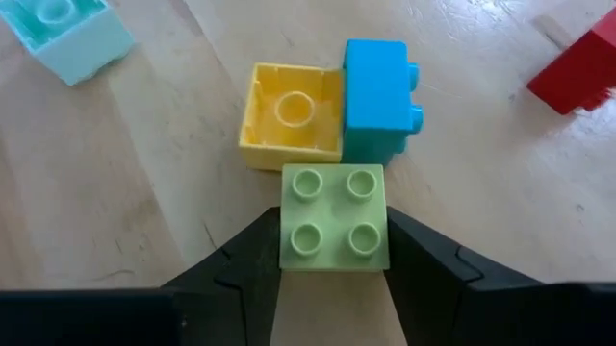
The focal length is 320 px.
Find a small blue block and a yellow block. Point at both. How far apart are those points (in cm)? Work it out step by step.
Small blue block: pixel (383, 118), depth ≈ 9.1 cm
Yellow block: pixel (292, 124), depth ≈ 10.0 cm
Difference across the image ≈ 2.7 cm
Depth difference = 10.0 − 9.1 = 0.9 cm
Straight-line distance = √(difference across the image² + depth difference²) = √(2.7² + 0.9²) = 2.8 cm
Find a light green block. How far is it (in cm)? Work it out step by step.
Pixel: (332, 207)
Opposite edges: (333, 164), (333, 270)
Apparent span = 270 − 164 = 106 px
Real span ≈ 3.1 cm
Depth = focal length × real span / apparent span = 320 × 3.1 / 106 = 9.4 cm
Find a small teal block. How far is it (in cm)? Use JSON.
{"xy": [71, 33], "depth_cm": 11.2}
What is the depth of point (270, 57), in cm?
13.5
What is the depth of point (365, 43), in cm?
10.0
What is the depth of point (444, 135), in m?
0.124
